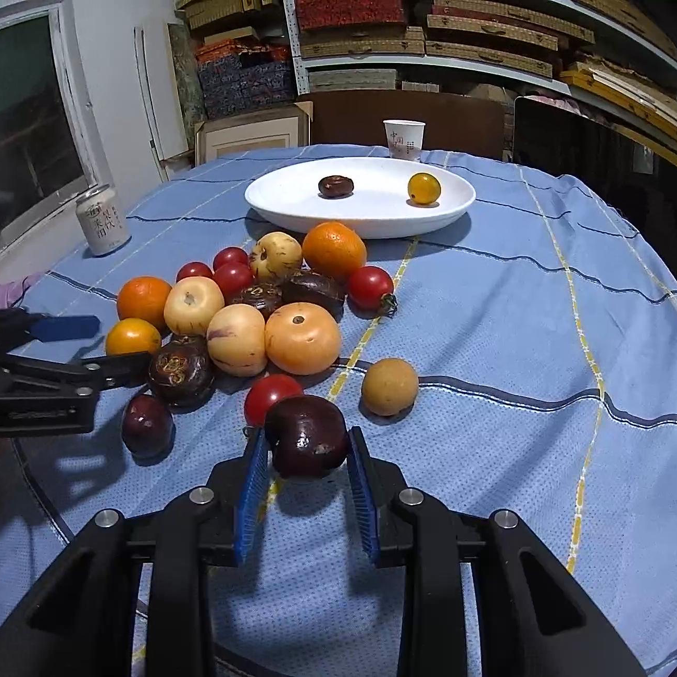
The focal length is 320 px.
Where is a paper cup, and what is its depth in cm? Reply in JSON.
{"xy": [405, 135], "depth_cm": 42.7}
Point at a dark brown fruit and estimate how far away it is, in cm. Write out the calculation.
Pixel: (306, 436)
Edges: (269, 444), (346, 428)
Span in the image = √((346 − 269)² + (444 − 428)²) = 79 px
Physical span ≈ 2.8 cm
Depth = focal length × physical span / span in the image = 320 × 2.8 / 79 = 11.3 cm
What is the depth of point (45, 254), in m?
0.940
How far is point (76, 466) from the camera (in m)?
0.148
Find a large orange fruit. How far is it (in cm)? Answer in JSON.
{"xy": [333, 248], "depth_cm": 20.9}
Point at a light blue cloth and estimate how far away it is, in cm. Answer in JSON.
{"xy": [503, 426], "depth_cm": 13.8}
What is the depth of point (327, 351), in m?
0.167
